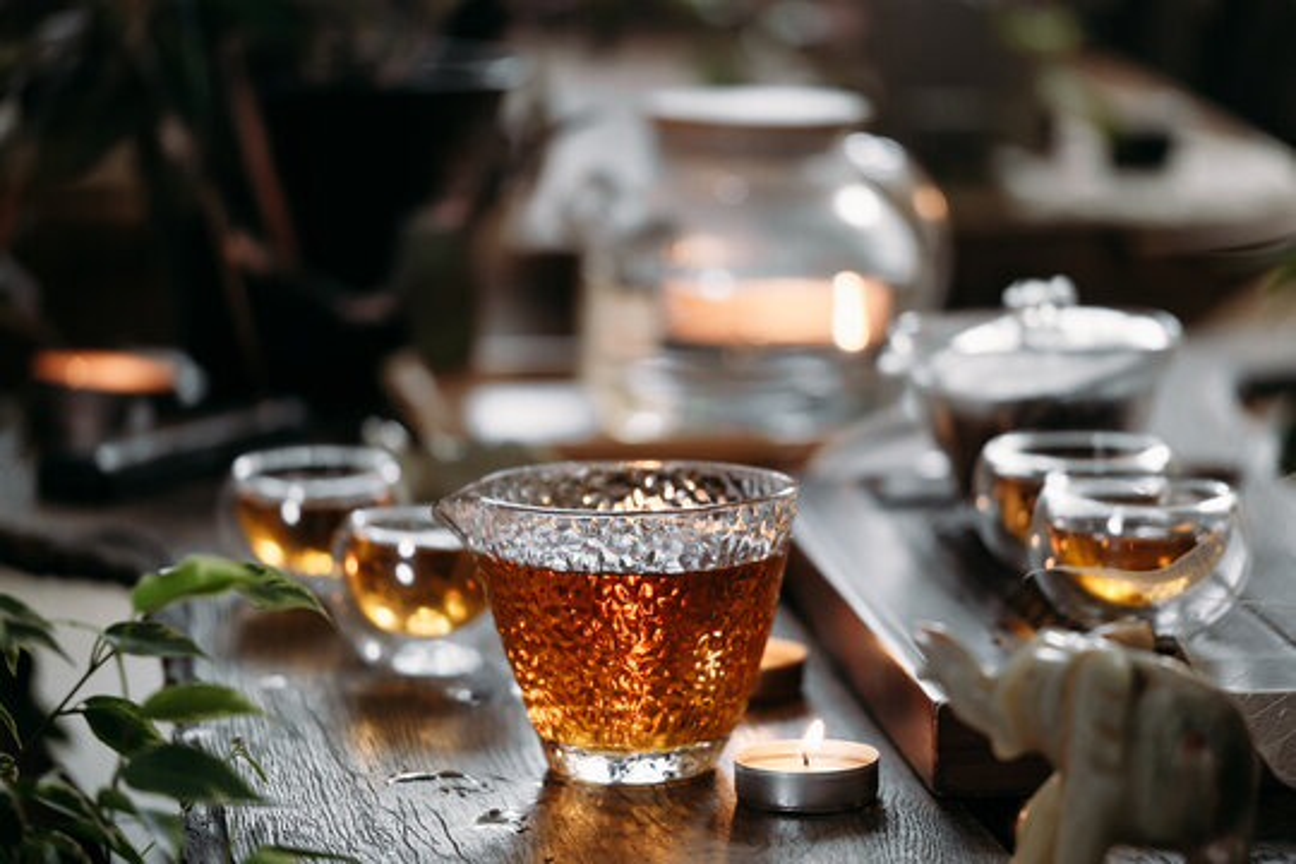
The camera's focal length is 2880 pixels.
Prompt: What is the distance between the camera and the tealight candle seen at (807,774)? [mm] Format: JSON
Response: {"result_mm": 772}

Prompt: What's the z-distance of the spot at (788,344) from the camera? [mm] Format: JSON
Response: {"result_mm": 1297}

Prompt: Give an estimate of the distance between the teapot lid seen at (1038,346) and the tealight candle seen at (807,774). [mm] Format: JSON
Response: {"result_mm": 309}

Prompt: Let me know the depth of the small glass teacup seen at (1141,550). [mm] Format: JSON
Response: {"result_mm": 847}

Prompt: Which object, the spot at (414,678) or the teapot lid seen at (1038,346), has more distance to the camera? Format: JSON
Response: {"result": "teapot lid seen at (1038,346)"}

